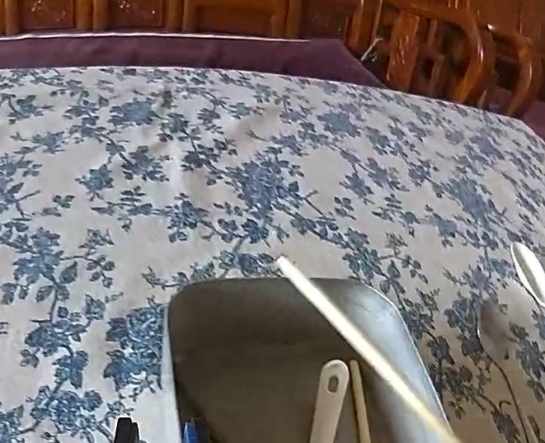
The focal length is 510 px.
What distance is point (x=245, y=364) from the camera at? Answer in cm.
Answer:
That's 27 cm.
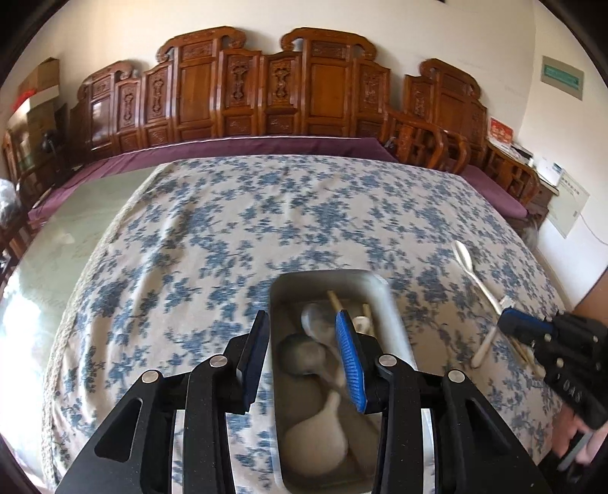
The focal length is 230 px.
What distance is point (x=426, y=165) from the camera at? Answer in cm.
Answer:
That's 80 cm.
